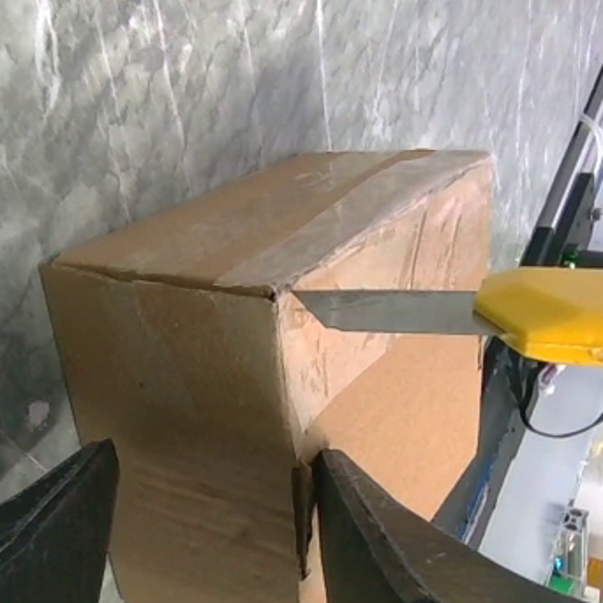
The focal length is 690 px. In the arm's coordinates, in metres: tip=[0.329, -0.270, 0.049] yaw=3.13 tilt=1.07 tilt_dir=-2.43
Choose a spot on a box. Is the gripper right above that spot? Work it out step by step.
Box: at (198, 365)
Where the gripper would land: (213, 461)
Error right in the image ≈ -0.010 m
Error up in the image ≈ 0.025 m
Image right, in the arm's axes = (cos(yaw), sin(yaw)) = (cos(3.13), sin(3.13)) = (-1.000, 0.012)
Image up, in the arm's axes = (-sin(yaw), cos(yaw)) = (-0.012, -1.000)
Move = error right · image right + error up · image up = -0.010 · (-1.000, 0.012) + 0.025 · (-0.012, -1.000) = (0.010, -0.025) m
New position = tip + move = (0.329, -0.270) + (0.010, -0.025) = (0.339, -0.295) m
Distance to move = √(0.010² + (-0.025)²) = 0.027 m
Lined up (within 0.02 m)? 0.027 ≥ 0.02, so no
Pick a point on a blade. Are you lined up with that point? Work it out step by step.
Blade: at (397, 312)
Where the gripper would land: (213, 461)
Error right in the image ≈ -0.005 m, ignoring height (the point only appears right of the landing spot because of the viewpoint)
Error up in the image ≈ 0.038 m
Image right, in the arm's axes = (cos(yaw), sin(yaw)) = (cos(3.13), sin(3.13)) = (-1.000, 0.012)
Image up, in the arm's axes = (-sin(yaw), cos(yaw)) = (-0.012, -1.000)
Move = error right · image right + error up · image up = -0.005 · (-1.000, 0.012) + 0.038 · (-0.012, -1.000) = (0.005, -0.038) m
New position = tip + move = (0.329, -0.270) + (0.005, -0.038) = (0.334, -0.308) m
Distance to move = √(0.005² + (-0.038)²) = 0.038 m
Lined up (within 0.02 m)? 0.038 ≥ 0.02, so no
